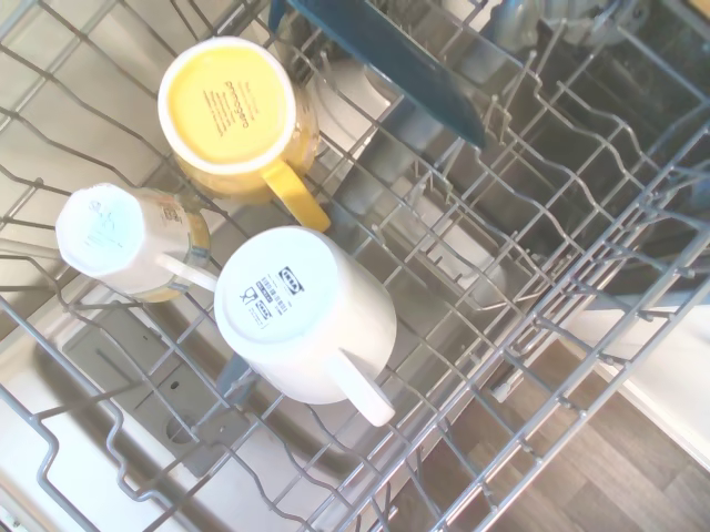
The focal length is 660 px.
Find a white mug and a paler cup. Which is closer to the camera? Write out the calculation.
White mug: pixel (305, 317), depth ≈ 37.7 cm
Paler cup: pixel (121, 239), depth ≈ 41.6 cm
Comparison: 37.7 < 41.6
Closer to the camera: white mug
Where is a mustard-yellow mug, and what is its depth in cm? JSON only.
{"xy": [229, 110], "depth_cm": 40.2}
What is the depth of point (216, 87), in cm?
40.1
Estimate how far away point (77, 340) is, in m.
0.684
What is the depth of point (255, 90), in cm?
40.1
